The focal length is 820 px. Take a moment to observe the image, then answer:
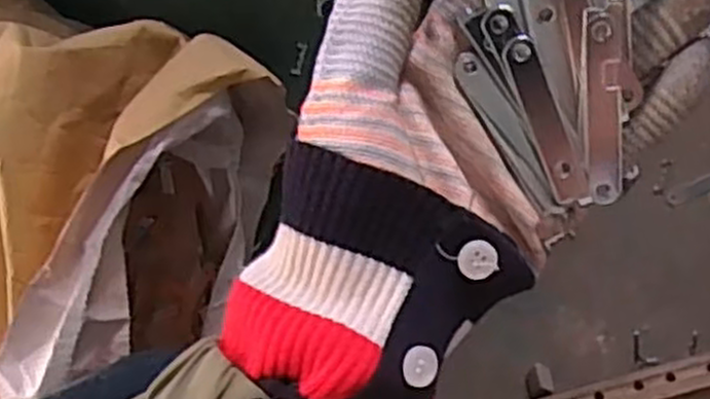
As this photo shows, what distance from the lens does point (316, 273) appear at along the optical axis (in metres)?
0.232

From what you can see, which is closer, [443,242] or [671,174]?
[443,242]

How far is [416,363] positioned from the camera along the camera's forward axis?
22.2 cm

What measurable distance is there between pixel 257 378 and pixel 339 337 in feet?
0.085

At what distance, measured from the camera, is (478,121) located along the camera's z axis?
244mm

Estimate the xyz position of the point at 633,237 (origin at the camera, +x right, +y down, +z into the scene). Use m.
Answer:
(0.222, 0.030, 0.648)

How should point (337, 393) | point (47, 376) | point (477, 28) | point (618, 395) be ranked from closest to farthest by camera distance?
point (337, 393) → point (477, 28) → point (47, 376) → point (618, 395)

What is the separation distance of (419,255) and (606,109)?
0.231 ft

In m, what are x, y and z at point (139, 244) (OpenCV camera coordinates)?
(-0.190, 0.039, 0.723)

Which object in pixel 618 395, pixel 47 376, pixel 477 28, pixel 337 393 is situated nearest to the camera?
pixel 337 393

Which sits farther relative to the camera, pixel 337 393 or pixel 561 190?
pixel 561 190

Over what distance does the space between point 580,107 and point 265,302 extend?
0.108 metres

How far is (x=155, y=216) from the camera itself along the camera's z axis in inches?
28.53

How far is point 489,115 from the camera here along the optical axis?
0.245 m

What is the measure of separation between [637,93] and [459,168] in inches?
2.20

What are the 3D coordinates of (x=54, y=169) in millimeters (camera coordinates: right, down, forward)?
(-200, -20, 549)

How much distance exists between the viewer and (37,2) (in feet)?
2.346

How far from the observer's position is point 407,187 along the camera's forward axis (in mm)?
225

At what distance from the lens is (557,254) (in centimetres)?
66.0

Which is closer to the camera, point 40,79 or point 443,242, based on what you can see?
point 443,242

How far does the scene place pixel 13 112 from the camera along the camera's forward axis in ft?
1.715

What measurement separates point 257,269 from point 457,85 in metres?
0.081

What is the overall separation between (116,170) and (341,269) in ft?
1.088
